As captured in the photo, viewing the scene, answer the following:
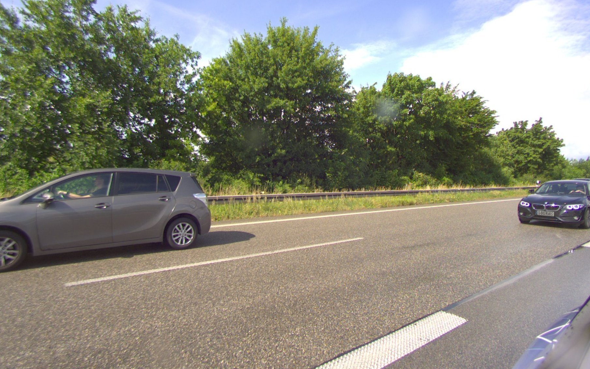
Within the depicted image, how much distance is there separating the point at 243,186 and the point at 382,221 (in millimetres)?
7059

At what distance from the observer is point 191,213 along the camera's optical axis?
6.93 metres

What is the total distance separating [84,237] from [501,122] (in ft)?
105

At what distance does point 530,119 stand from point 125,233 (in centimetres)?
5231

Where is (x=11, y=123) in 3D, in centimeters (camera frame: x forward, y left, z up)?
(1114, 1000, 206)

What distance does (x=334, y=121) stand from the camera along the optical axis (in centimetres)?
2116

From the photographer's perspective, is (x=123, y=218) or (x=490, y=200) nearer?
(x=123, y=218)

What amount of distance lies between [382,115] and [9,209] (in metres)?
21.0

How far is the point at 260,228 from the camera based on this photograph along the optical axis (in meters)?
8.98

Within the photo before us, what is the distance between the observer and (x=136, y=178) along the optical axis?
6.09 m

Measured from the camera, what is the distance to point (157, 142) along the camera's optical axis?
52.8ft

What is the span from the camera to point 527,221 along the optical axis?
1097 centimetres

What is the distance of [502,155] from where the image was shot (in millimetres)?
40443

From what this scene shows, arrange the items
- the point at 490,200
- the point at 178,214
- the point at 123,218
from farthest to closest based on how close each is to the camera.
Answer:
the point at 490,200
the point at 178,214
the point at 123,218

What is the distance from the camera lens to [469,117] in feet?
89.0

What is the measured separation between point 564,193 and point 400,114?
14146 millimetres

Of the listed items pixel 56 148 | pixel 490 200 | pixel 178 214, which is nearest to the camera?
pixel 178 214

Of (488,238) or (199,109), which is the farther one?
(199,109)

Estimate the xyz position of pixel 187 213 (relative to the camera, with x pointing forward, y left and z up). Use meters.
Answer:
(6.54, 2.19, -0.57)

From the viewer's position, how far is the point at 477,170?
108 feet

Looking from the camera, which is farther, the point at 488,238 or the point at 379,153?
the point at 379,153

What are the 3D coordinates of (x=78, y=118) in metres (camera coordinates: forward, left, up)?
(11.98, 8.17, 2.40)

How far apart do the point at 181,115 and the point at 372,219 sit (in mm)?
9698
